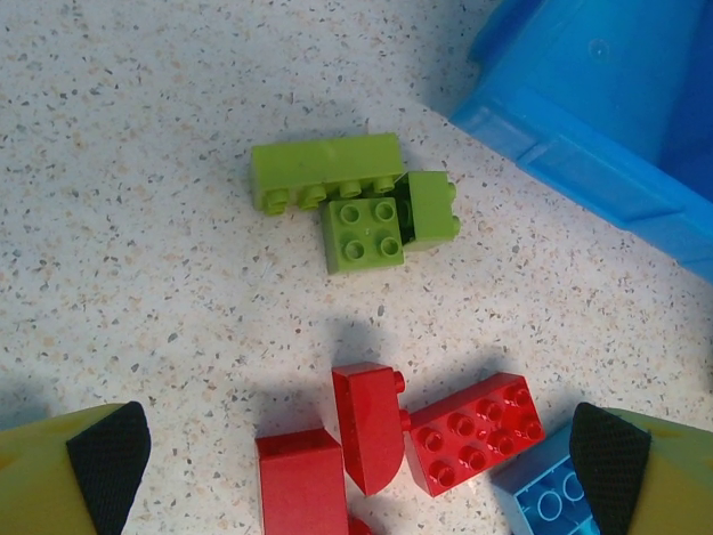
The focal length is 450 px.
Q1. Say the depth of the spot at [497, 399].
[A] 0.07 metres
[B] 0.04 metres
[C] 0.21 metres
[D] 0.12 metres
A1. C

Q2. For this image, determine the depth of the spot at [318, 317].
[A] 0.10 metres
[B] 0.21 metres
A2. B

Q3. What is the depth value of the red block at pixel [299, 484]?
[A] 0.17 metres
[B] 0.35 metres
A3. A

Q4. how far is the two-by-four brick at pixel [475, 434] from the red block at pixel [299, 484] in real life
[A] 0.02 metres
[B] 0.01 metres
[C] 0.08 metres
[D] 0.04 metres
A4. C

